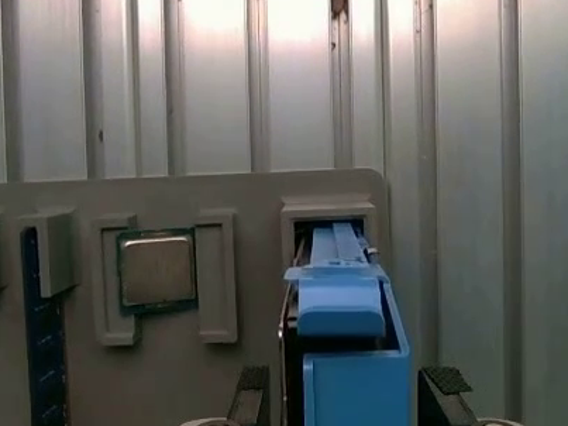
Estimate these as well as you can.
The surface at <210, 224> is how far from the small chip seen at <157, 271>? About 1.3 inches.
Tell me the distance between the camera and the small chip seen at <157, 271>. 10.2 inches.
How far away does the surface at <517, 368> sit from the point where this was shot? Somewhere near 10.6 inches.
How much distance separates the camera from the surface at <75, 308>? Looks like 10.7 inches.
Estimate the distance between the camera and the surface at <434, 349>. 10.7 inches.
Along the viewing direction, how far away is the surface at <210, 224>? Roughly 10.1 inches from the viewpoint.
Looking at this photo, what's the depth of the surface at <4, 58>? I'd estimate 10.8 inches.
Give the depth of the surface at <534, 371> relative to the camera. The depth is 10.6 inches.
